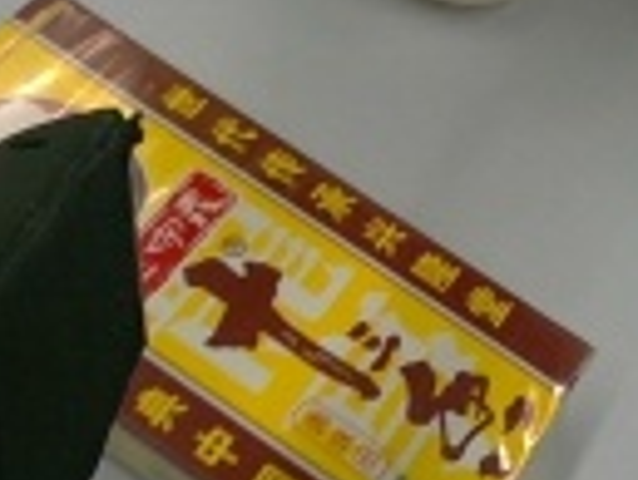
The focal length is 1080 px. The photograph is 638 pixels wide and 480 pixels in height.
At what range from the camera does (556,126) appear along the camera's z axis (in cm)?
23.6

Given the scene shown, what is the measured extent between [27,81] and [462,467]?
100mm

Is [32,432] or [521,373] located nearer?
[32,432]

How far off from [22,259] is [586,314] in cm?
15.1

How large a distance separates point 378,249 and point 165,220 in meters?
0.036

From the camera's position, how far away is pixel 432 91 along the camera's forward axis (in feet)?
0.774

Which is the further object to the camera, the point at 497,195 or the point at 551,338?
the point at 497,195

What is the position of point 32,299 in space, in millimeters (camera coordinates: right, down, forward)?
(-22, 5, 85)

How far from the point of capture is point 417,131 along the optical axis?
23.0 cm

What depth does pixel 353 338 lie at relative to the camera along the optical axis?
177 mm

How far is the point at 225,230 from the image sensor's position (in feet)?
0.602

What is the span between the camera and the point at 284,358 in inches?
6.83

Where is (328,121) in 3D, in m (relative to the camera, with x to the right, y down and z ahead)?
(0.002, -0.025, 0.228)

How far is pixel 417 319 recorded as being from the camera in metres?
0.180

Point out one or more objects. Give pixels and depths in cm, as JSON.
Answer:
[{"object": "box", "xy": [348, 363], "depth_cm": 17.4}]

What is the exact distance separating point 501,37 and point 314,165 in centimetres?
7.7

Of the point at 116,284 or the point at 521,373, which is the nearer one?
the point at 116,284

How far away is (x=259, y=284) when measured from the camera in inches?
7.05
